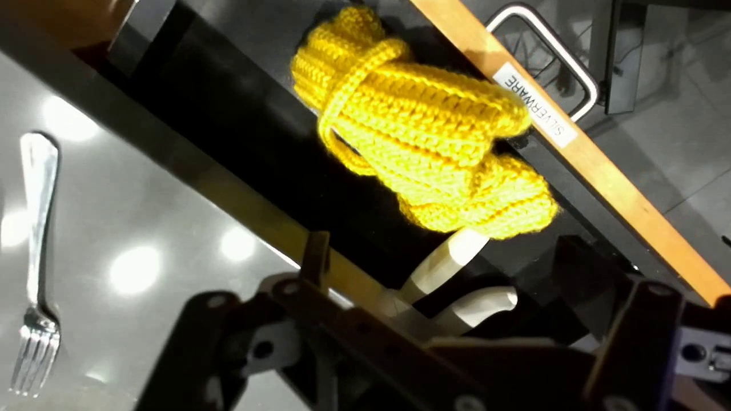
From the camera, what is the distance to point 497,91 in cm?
22.1

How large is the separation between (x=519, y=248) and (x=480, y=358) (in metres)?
0.346

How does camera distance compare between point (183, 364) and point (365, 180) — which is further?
point (365, 180)

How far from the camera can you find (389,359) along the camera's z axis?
0.082m

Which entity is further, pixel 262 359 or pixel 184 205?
pixel 184 205

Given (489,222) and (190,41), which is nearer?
(489,222)

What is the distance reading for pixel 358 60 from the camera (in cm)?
24.7

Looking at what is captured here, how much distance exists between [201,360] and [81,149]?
212mm

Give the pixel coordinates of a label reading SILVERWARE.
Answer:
(536, 105)

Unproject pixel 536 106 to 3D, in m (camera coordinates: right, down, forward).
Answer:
(0.106, -0.062, 0.260)

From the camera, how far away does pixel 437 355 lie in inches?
3.31

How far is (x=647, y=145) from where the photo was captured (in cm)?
114.0

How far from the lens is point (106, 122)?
235mm

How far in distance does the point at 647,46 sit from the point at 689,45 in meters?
0.101

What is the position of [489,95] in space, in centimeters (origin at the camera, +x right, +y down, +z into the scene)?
(6.3, -5.7, 21.6)

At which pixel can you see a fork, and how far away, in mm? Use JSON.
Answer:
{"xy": [40, 228], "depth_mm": 267}

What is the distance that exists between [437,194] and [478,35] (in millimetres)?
95

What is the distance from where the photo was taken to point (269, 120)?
360mm

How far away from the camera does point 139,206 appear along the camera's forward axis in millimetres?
258
